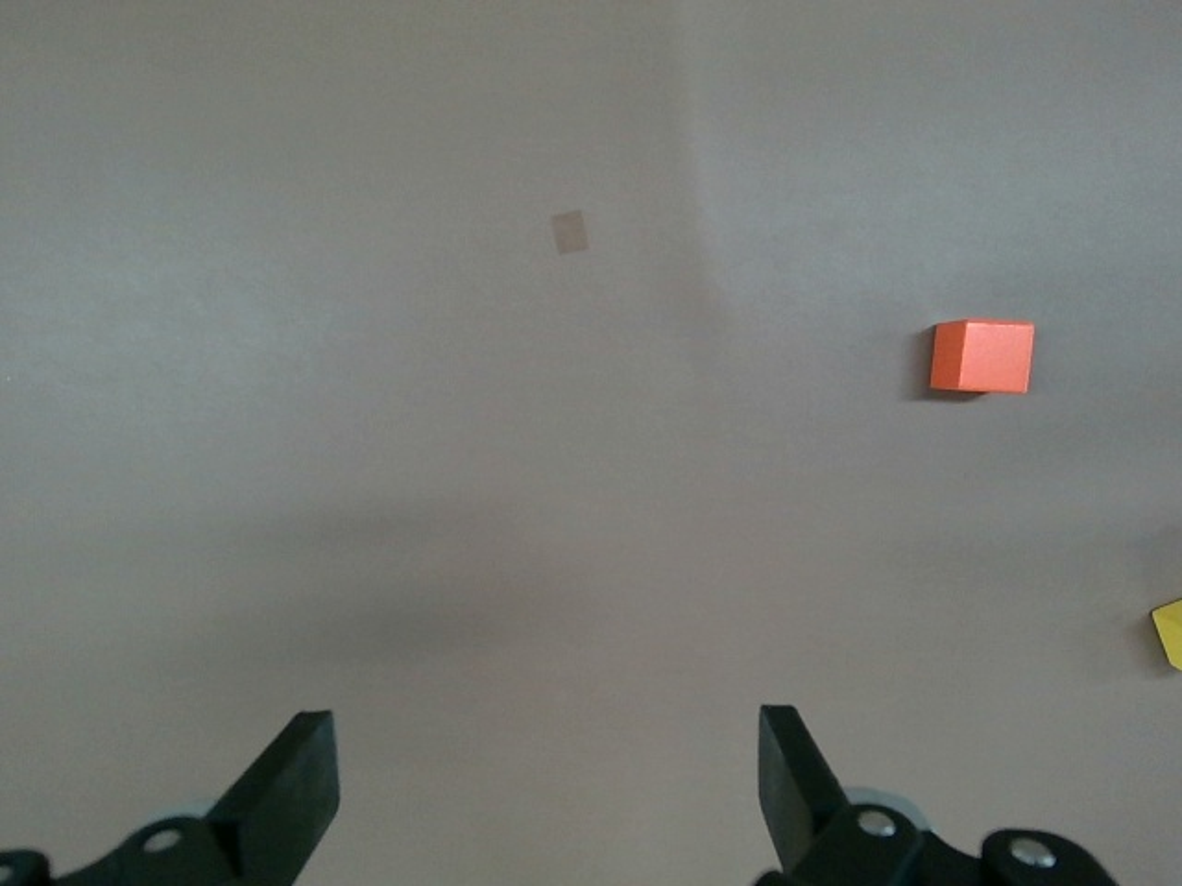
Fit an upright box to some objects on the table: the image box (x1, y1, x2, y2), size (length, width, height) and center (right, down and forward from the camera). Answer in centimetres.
- orange cube: [931, 319, 1034, 393]; [5.6, 4.8, 5.0]; [27.9, -6.4, 51.6] cm

